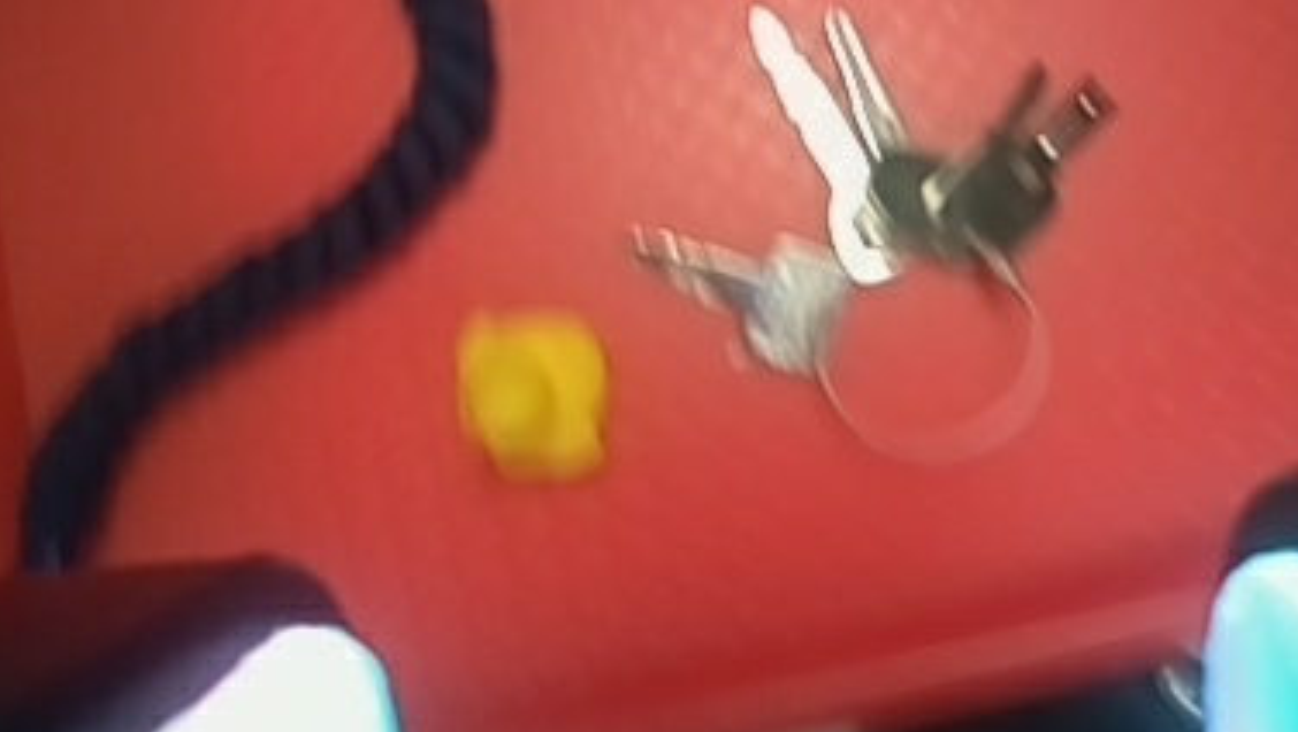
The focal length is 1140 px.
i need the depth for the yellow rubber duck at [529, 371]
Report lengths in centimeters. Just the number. 22.6
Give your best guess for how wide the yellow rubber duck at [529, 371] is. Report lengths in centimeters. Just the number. 2.8
